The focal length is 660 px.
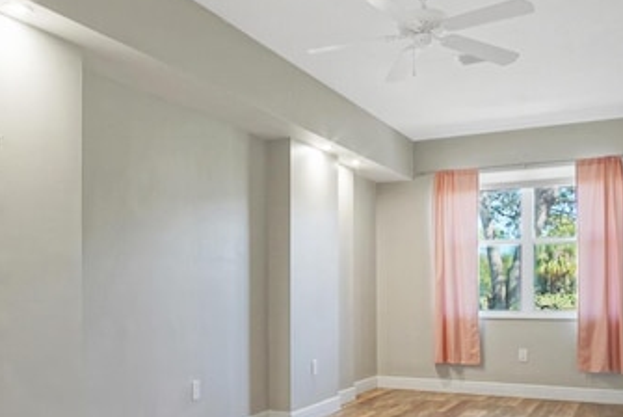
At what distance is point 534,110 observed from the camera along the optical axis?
20.1 ft

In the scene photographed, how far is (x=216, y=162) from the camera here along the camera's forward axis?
4630 millimetres

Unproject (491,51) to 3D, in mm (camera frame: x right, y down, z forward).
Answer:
(956, -823, 3685)

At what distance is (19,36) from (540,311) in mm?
5380

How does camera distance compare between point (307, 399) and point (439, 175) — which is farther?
point (439, 175)

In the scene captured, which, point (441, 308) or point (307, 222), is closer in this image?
point (307, 222)

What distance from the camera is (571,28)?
421cm

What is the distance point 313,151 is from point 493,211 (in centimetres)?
240

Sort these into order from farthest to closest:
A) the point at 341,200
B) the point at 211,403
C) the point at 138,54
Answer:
the point at 341,200, the point at 211,403, the point at 138,54

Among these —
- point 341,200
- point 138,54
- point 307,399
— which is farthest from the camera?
point 341,200

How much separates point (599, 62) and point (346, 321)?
10.0 feet

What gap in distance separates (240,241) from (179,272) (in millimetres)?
772

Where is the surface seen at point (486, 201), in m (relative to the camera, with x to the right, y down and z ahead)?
(1.81, -0.05, 7.01)

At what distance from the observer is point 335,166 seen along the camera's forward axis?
5.90 m

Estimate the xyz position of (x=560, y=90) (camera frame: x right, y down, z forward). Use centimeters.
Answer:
(197, -92, 548)

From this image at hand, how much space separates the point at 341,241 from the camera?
6.23 meters

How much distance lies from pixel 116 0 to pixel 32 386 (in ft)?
5.97

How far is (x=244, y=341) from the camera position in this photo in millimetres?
4842

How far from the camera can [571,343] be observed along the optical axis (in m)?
6.35

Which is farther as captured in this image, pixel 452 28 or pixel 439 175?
pixel 439 175

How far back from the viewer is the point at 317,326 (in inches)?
214

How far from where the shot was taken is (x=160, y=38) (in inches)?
136

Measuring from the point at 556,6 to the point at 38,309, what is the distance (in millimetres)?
3177
